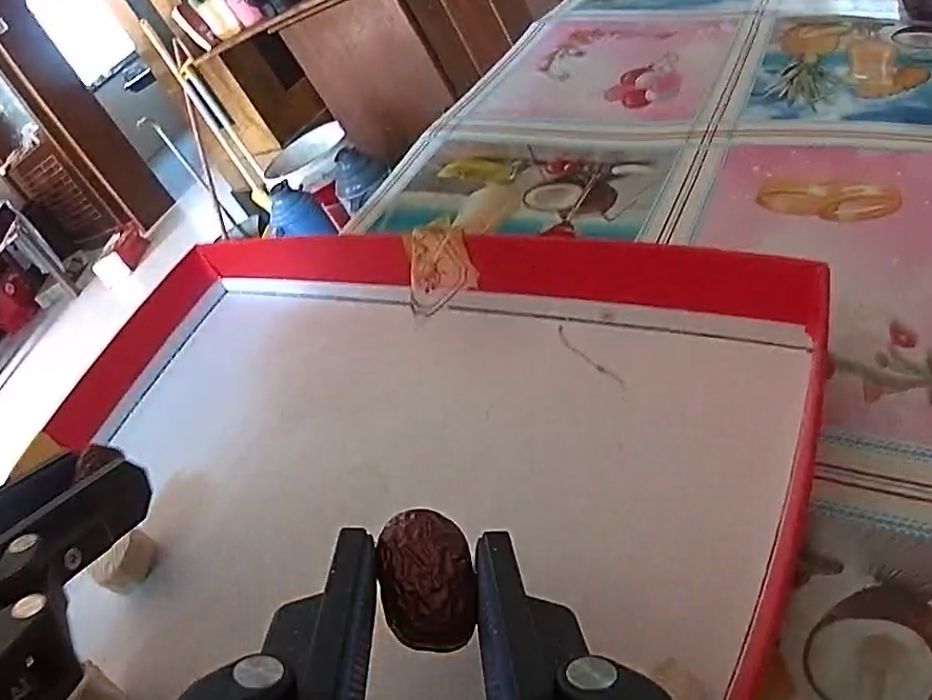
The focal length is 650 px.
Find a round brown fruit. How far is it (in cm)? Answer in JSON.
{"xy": [428, 582], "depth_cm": 10.8}
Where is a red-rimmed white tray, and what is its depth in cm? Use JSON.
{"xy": [621, 406], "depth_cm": 15.5}
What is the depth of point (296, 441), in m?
0.20
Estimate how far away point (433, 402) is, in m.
0.18
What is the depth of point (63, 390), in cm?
230.3
